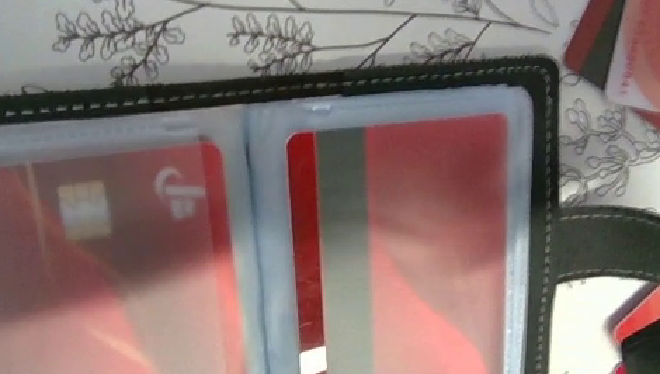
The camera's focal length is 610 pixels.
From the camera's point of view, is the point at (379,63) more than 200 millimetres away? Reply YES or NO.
NO.
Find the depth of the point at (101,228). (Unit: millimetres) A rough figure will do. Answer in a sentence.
Judging by eye, the point at (101,228) is 116 millimetres from the camera.
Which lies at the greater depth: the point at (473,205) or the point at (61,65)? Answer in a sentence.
Comparing the point at (61,65) and the point at (473,205), the more distant object is the point at (473,205).
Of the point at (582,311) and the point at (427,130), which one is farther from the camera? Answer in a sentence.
Depth comparison of the point at (427,130) and the point at (582,311): the farther is the point at (582,311).
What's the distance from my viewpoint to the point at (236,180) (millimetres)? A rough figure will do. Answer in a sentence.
In camera coordinates, the point at (236,180) has a depth of 125 millimetres.
